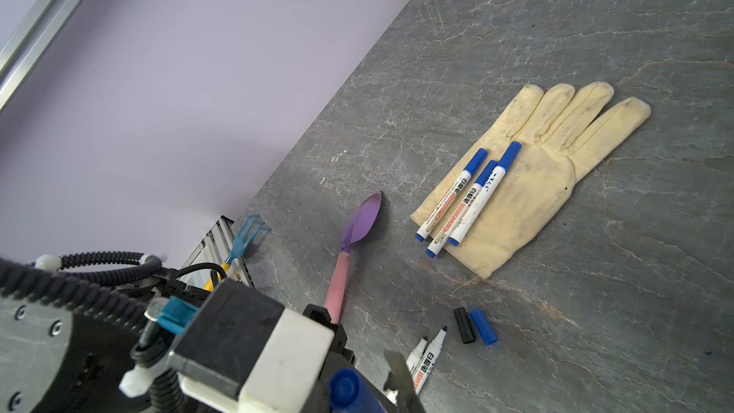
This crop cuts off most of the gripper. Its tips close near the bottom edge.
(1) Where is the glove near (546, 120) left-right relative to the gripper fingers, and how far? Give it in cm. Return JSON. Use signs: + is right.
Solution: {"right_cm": 22.5}
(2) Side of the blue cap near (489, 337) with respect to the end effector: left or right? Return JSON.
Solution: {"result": "right"}
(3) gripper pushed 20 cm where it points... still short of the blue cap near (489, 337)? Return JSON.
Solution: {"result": false}
